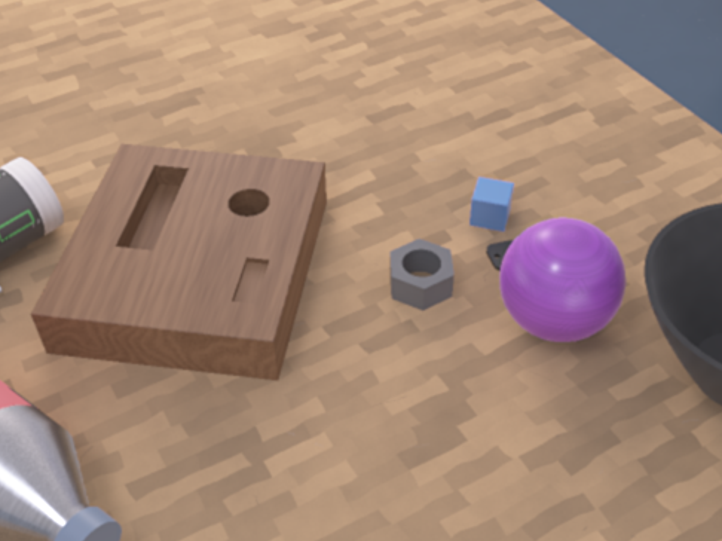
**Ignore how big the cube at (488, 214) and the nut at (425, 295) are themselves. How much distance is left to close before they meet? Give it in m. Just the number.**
0.05

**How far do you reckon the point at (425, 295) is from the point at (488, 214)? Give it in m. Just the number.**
0.09

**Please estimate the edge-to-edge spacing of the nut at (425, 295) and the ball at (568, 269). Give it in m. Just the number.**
0.03

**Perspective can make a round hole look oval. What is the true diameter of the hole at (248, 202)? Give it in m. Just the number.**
0.03

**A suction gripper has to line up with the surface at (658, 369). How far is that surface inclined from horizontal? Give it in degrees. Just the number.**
0

